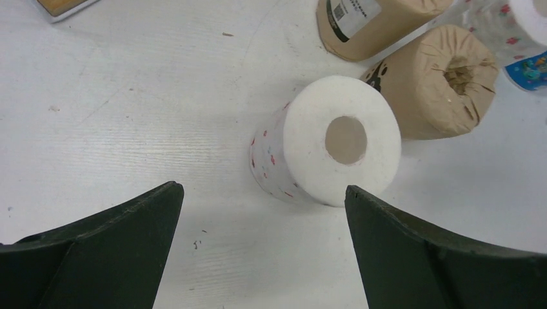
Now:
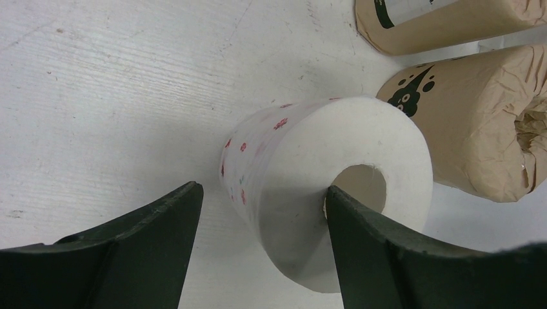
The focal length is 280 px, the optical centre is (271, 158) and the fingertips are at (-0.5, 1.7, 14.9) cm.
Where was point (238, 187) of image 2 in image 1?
[268, 157]
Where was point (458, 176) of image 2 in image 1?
[420, 122]
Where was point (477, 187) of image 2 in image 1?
[434, 124]
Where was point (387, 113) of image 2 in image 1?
[350, 82]
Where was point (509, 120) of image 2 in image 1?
[438, 74]
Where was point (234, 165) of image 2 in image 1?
[261, 149]
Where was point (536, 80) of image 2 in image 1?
[449, 47]
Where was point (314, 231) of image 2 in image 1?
[324, 162]
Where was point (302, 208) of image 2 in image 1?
[311, 148]
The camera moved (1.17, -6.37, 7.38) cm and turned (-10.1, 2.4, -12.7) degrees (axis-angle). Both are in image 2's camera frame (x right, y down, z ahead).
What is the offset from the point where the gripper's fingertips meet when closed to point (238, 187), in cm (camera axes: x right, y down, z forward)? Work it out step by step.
In image 1: (268, 157)
Lens distortion: small
With the camera's turn undone = (268, 157) rotated by (10.1, -2.4, 12.7) degrees = (262, 105)
Disparity in y = 105 − 187 = -82 px
Pixels from centre = 105 − 158 = -53 px
Depth = (focal length × move down − pixels from centre × move ahead) / disparity = (280 × (-6.37) − (-53) × 7.38) / (-82) = (-1783.6 − (-391.14)) / (-82) = -1392.46 / (-82) = 17.0 cm
Right of the camera = (x − centre x) × depth / focal length = (238 − 271) × 17.0 / 280 = -2.0 cm
Down from the camera = (y − centre y) × depth / focal length = (187 − 158) × 17.0 / 280 = 1.8 cm
Offset = (right, down, depth) − fingertips = (-2.0, 1.8, 17.0) − (-0.5, 1.7, 14.9) = (-1.5, 0.1, 2.1) cm
Between the fingers? maybe
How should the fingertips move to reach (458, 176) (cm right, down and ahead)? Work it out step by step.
In image 1: (420, 122)
Lens distortion: small
With the camera's turn undone = (420, 122) rotated by (10.1, -2.4, 12.7) degrees = (419, 105)
Disparity in y = 105 − 176 = -71 px
Pixels from centre = 105 − 158 = -53 px
Depth = (focal length × move down − pixels from centre × move ahead) / disparity = (280 × (-6.37) − (-53) × 7.38) / (-71) = (-1783.6 − (-391.14)) / (-71) = -1392.46 / (-71) = 19.6 cm
Right of the camera ≈ 13.3 cm
Down from the camera ≈ 1.3 cm
Offset = (right, down, depth) − fingertips = (13.3, 1.3, 19.6) − (-0.5, 1.7, 14.9) = (13.8, -0.4, 4.7) cm
Between the fingers? no
